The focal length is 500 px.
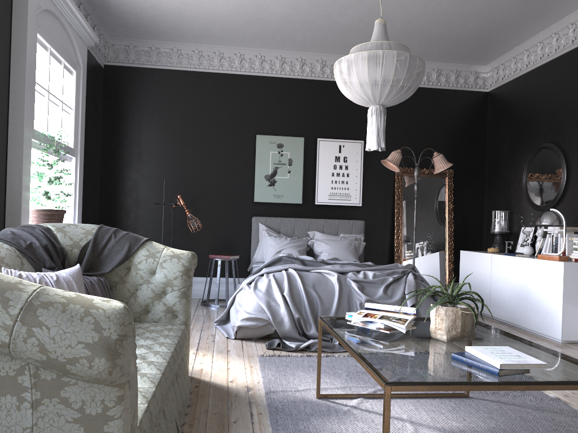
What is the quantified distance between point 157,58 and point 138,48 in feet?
1.01

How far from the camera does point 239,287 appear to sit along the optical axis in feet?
19.1

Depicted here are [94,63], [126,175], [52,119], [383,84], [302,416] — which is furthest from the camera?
[126,175]

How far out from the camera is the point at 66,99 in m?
5.67

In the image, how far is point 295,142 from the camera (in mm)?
7904

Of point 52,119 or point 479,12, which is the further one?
point 479,12

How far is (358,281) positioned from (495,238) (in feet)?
10.6

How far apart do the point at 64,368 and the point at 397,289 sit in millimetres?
4379

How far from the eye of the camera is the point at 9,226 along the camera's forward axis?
4.38m

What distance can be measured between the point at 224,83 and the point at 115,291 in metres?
4.99

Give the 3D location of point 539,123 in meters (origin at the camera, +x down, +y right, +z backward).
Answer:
(-1.43, 3.47, -6.93)

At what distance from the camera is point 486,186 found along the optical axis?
8307 mm

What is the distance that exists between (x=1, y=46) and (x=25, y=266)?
223 cm

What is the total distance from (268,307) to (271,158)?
342 cm

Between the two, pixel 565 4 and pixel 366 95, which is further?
pixel 565 4

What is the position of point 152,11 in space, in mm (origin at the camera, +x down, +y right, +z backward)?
(-2805, -1777, -6524)

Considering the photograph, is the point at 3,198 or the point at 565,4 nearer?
the point at 3,198

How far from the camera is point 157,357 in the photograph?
8.90ft

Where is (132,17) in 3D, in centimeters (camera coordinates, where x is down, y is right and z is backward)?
(-282, -210, -672)

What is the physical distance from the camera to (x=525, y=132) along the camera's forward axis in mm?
7265

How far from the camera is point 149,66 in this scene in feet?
25.1

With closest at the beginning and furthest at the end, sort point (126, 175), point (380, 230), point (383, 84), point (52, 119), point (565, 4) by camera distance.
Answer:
point (383, 84), point (52, 119), point (565, 4), point (126, 175), point (380, 230)

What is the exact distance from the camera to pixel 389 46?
13.4 ft
